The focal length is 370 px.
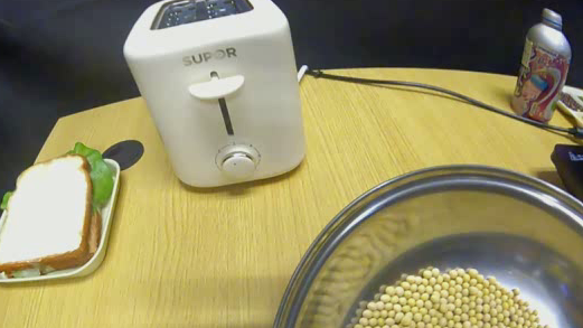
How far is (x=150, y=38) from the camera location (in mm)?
220

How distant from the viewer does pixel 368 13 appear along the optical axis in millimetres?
495

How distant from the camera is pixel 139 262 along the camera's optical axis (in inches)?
9.67

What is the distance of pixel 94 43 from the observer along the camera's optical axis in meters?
0.44

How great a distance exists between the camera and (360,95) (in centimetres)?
41.7

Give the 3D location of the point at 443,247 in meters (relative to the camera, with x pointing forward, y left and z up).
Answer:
(0.224, -0.106, -0.057)

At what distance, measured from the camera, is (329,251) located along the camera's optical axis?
0.559 ft

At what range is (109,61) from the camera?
18.35 inches

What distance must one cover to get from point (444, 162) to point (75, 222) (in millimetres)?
329

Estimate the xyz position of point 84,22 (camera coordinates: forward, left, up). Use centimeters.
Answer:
(41.6, 26.6, 25.1)

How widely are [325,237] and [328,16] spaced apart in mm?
434

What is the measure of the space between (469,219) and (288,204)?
14.1 cm

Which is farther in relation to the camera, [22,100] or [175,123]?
[22,100]

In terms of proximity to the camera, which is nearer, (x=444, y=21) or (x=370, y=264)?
(x=370, y=264)

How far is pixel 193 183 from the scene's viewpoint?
0.30 metres

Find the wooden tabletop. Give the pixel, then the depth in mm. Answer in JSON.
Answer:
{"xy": [175, 298], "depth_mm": 221}

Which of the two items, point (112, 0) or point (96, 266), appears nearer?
point (96, 266)

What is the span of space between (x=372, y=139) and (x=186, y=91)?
189 millimetres
